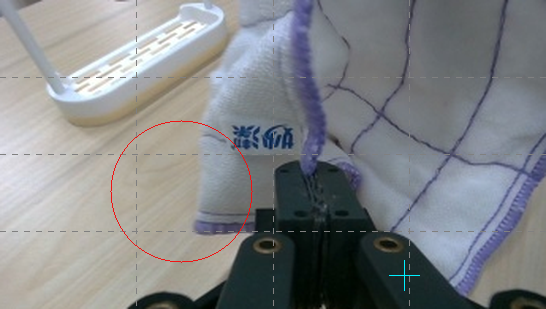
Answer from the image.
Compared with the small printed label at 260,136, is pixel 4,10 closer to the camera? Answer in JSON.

{"answer": false}

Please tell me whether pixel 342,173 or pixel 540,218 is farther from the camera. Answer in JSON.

{"answer": "pixel 540,218"}

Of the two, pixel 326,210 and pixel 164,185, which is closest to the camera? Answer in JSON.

{"answer": "pixel 326,210"}

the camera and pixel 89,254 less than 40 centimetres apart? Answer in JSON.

{"answer": true}

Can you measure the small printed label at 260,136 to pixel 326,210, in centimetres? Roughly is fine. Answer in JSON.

{"answer_cm": 4}

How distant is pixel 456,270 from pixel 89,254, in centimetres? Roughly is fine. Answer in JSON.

{"answer_cm": 18}

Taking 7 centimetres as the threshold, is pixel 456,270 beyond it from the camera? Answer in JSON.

{"answer": true}

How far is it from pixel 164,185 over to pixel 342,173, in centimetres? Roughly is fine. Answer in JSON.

{"answer_cm": 15}

